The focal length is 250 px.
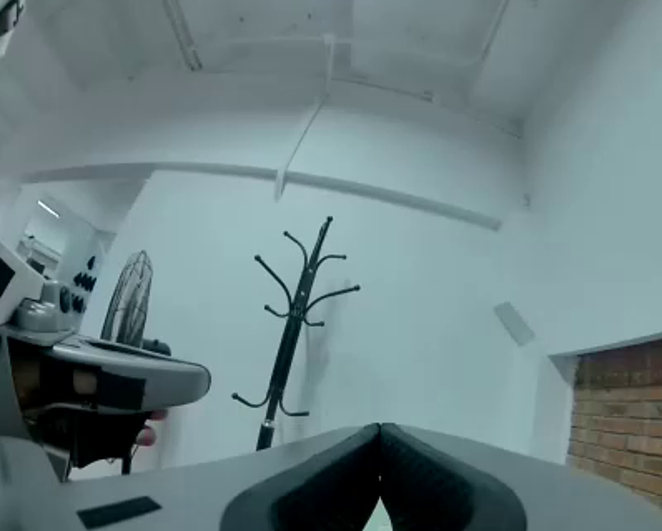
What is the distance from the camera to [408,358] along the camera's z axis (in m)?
1.01

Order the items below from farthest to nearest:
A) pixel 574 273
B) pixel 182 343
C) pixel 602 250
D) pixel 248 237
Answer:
pixel 248 237 → pixel 182 343 → pixel 574 273 → pixel 602 250

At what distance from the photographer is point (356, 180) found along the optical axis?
137.6cm

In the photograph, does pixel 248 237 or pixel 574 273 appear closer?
pixel 574 273

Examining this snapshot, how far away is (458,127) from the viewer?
1.56m

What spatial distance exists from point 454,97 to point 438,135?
1.767 feet

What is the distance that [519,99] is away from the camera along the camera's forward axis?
136.7cm

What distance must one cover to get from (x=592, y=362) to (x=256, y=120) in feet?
7.77

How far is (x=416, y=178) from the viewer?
1.36 meters

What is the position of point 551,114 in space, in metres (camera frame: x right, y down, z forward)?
(1.283, -1.006, 1.081)

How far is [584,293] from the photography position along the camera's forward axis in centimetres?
65.7

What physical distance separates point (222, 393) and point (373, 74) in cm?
238.1

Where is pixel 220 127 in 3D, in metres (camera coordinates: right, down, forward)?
(-0.812, -0.993, 1.707)

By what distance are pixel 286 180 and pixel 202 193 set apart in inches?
21.10

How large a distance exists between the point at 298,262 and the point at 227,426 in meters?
0.83

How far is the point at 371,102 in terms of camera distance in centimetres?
170.6

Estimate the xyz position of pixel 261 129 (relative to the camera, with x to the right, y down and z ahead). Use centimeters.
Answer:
(-48.4, -92.2, 164.4)

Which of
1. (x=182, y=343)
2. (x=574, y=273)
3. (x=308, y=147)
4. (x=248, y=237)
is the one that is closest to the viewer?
(x=574, y=273)

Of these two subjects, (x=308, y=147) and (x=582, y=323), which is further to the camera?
(x=308, y=147)

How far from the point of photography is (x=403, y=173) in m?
1.38

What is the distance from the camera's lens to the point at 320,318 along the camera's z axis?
1.12m

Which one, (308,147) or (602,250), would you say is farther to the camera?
(308,147)

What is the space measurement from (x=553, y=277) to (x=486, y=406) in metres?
0.69
